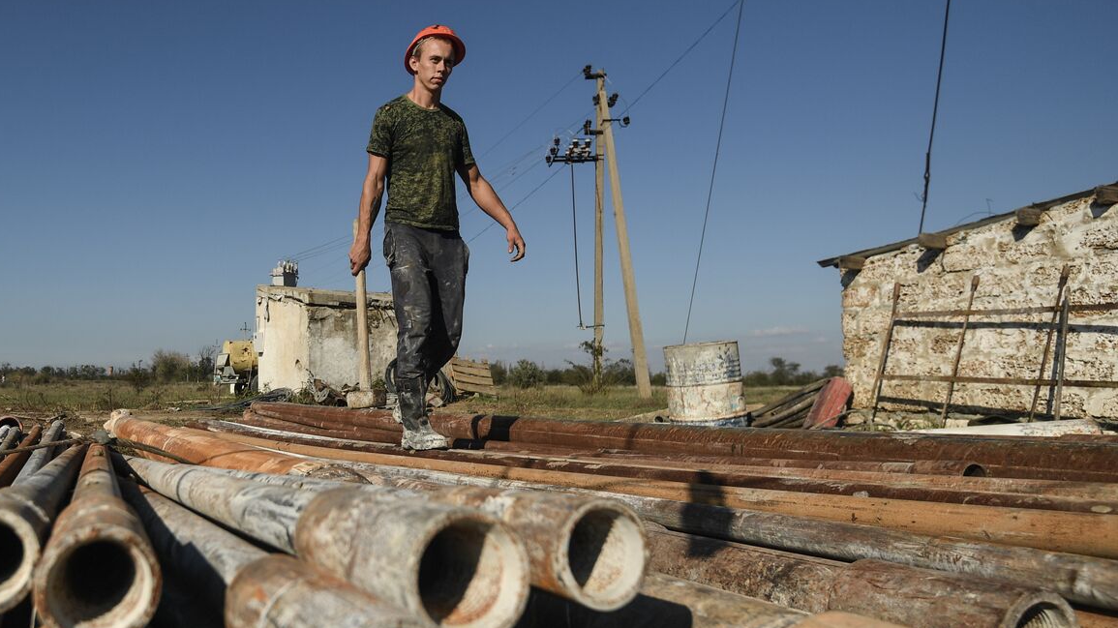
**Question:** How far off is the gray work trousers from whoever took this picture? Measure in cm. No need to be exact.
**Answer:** 355 centimetres

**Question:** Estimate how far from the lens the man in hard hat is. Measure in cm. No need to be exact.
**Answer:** 357 centimetres

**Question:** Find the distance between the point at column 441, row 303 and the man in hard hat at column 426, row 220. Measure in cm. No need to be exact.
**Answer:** 37 centimetres

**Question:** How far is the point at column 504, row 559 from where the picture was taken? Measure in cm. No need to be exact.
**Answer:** 136 centimetres

